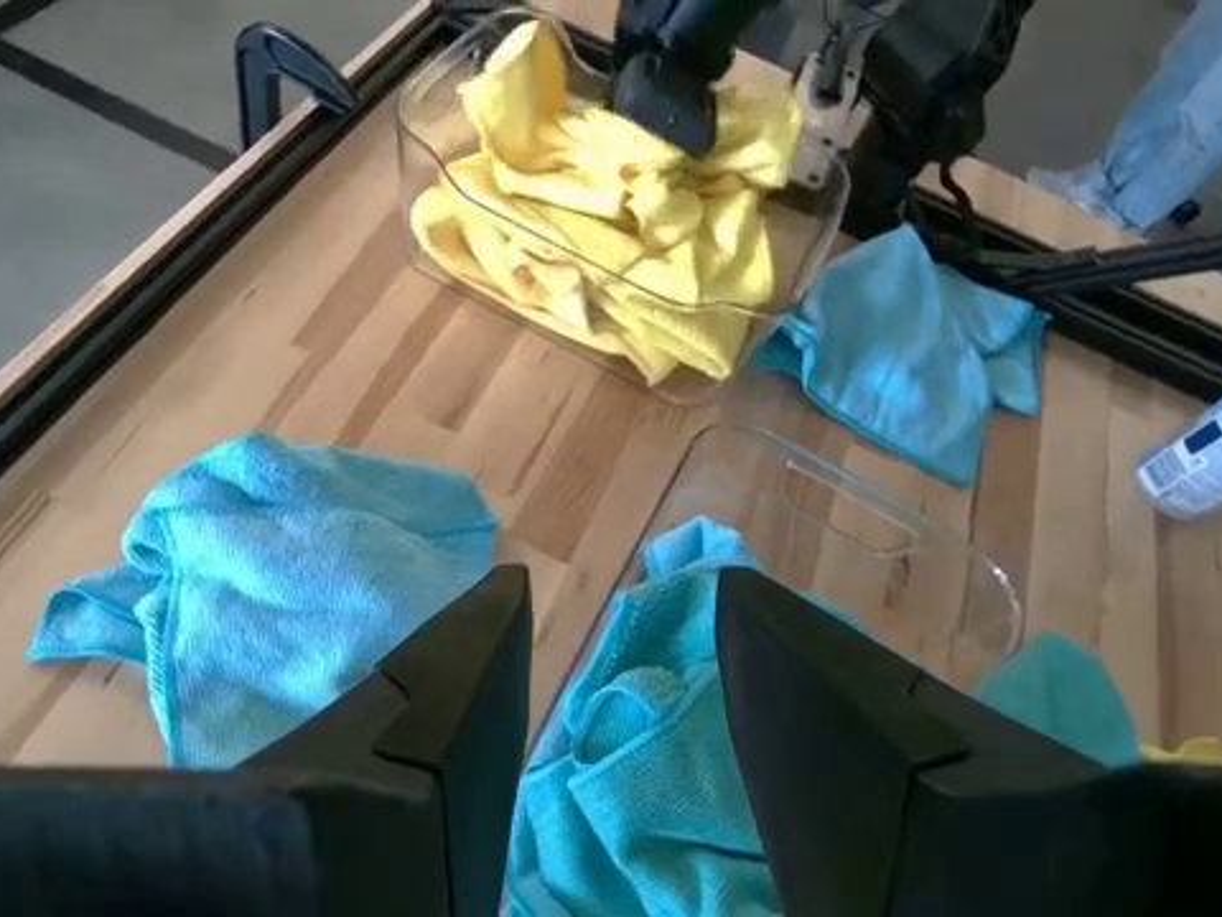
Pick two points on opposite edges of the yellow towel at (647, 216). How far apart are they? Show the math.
Real size ≈ 20.5 cm
Opposite edges: (448, 163), (770, 250)
Size in pixels = √((770 - 448)² + (250 - 163)²) = 334 px
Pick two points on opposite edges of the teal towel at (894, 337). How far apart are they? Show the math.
Real size ≈ 16.5 cm
Opposite edges: (815, 286), (1001, 406)
Size in pixels = √((1001 - 815)² + (406 - 286)²) = 221 px
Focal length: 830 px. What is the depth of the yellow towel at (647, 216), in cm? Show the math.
Distance = focal length × real size / size in pixels = 830 × 20.5 / 334 = 50.9 cm
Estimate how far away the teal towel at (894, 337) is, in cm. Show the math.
Distance = focal length × real size / size in pixels = 830 × 16.5 / 221 = 62.0 cm
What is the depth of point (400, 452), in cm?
46.6
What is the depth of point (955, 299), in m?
0.613
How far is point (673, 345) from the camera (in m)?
0.515
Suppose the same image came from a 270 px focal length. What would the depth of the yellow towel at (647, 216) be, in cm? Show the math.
Distance = focal length × real size / size in pixels = 270 × 20.5 / 334 = 16.6 cm
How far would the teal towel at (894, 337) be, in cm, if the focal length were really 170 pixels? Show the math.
Distance = focal length × real size / size in pixels = 170 × 16.5 / 221 = 12.7 cm
